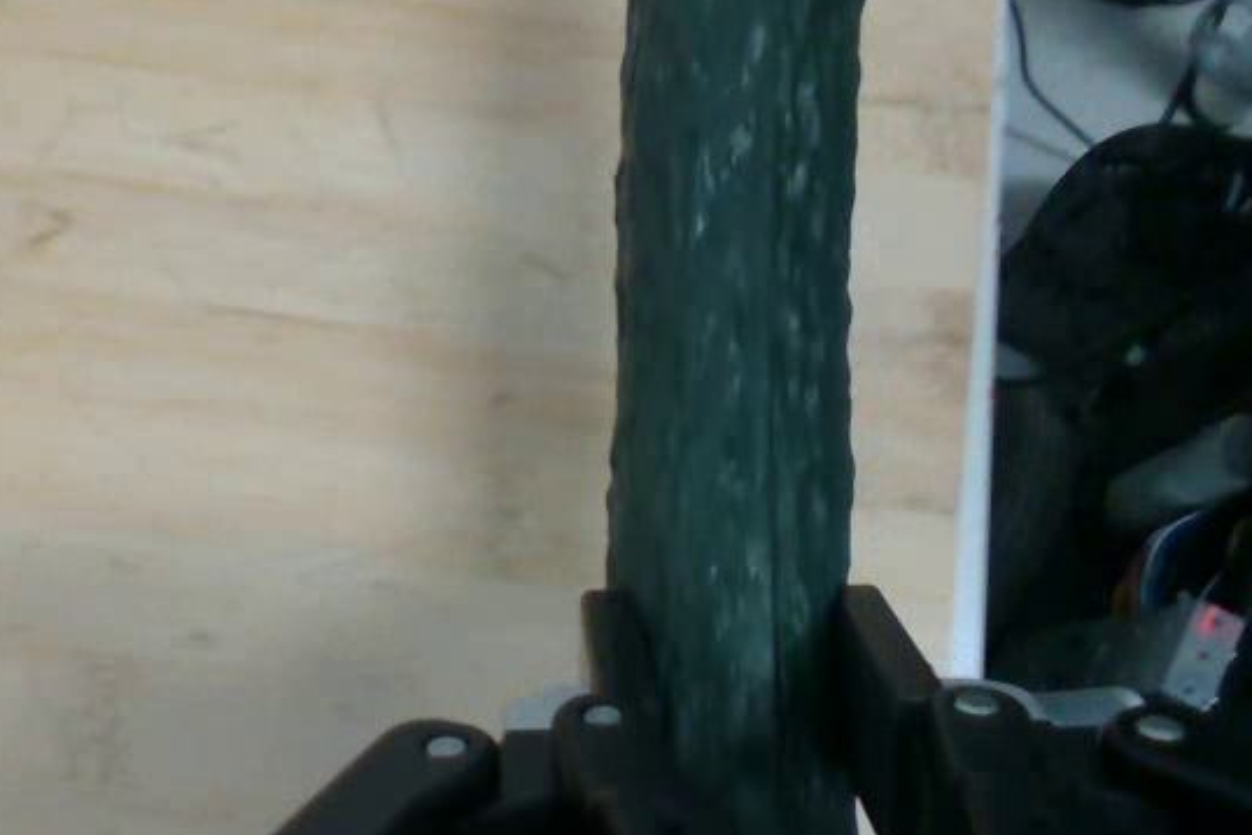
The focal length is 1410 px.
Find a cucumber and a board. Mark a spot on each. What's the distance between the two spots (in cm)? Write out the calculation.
Cucumber: at (737, 369), depth ~ 18.6 cm
Board: at (178, 416), depth ~ 28.5 cm
Difference across the image ~ 9.7 cm
Depth difference = 28.5 - 18.6 = 9.9 cm
Distance = sqrt(difference across the image**2 + depth difference**2) = sqrt(9.7**2 + 9.9**2) = 13.9 cm
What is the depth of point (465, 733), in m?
0.149
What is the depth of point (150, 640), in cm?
27.6
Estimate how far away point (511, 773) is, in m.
0.150
